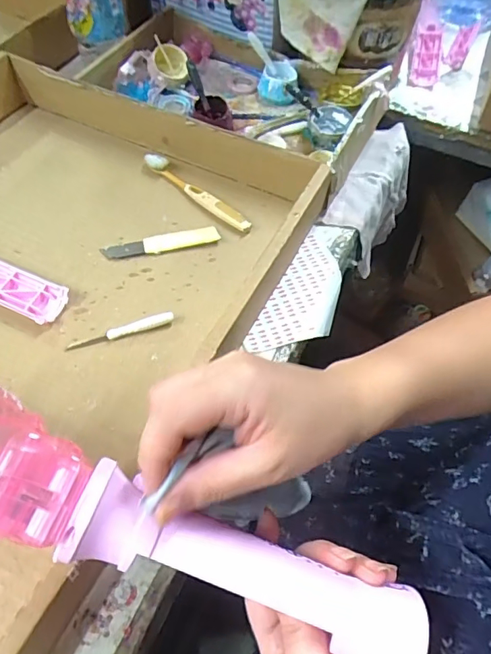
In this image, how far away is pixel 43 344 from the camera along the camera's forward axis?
14.79 inches

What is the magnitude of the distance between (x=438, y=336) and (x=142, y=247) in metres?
0.257

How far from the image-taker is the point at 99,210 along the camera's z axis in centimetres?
46.0

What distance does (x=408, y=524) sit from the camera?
32.8cm

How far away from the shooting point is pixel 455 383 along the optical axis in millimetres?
301

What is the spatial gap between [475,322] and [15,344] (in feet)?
1.102

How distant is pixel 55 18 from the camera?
555 millimetres

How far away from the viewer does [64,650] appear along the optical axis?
0.906 feet

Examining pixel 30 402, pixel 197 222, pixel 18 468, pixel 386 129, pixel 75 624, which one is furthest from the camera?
pixel 386 129

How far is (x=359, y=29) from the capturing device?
515mm

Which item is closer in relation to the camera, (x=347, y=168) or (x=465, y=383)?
(x=465, y=383)

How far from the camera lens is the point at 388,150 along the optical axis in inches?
20.94

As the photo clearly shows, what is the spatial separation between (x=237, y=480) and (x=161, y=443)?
0.136 ft

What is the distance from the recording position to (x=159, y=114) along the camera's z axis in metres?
0.475

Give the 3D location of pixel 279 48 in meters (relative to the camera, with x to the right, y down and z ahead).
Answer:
(0.039, -0.317, 0.555)

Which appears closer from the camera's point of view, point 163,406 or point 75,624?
point 163,406

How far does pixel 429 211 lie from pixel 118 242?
57.4 cm

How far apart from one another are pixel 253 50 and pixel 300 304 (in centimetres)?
33.6

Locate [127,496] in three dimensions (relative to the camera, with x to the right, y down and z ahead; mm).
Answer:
(-57, 83, 238)

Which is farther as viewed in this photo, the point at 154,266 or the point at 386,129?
the point at 386,129

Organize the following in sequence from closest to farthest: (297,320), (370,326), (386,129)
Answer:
(297,320), (386,129), (370,326)

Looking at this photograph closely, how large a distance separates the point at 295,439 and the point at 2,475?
5.05 inches

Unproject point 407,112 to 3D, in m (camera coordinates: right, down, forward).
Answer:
(0.197, -0.260, 0.593)
